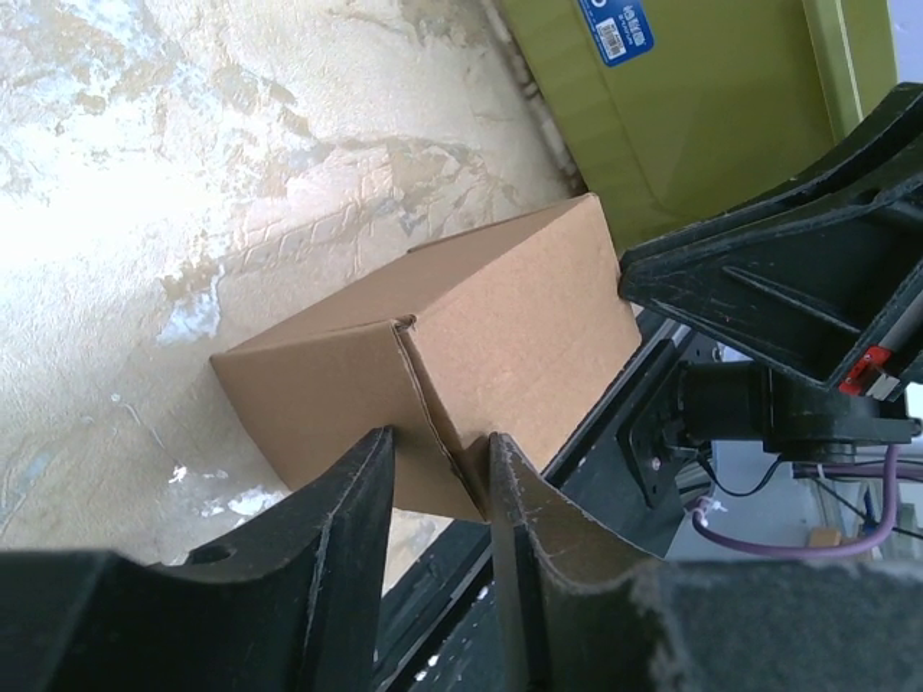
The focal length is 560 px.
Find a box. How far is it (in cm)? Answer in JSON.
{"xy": [498, 327], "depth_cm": 15.4}
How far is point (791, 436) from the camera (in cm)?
36.8
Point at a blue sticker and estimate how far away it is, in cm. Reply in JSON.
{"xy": [620, 28], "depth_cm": 27.6}
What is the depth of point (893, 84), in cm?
42.3
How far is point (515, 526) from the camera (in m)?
0.085
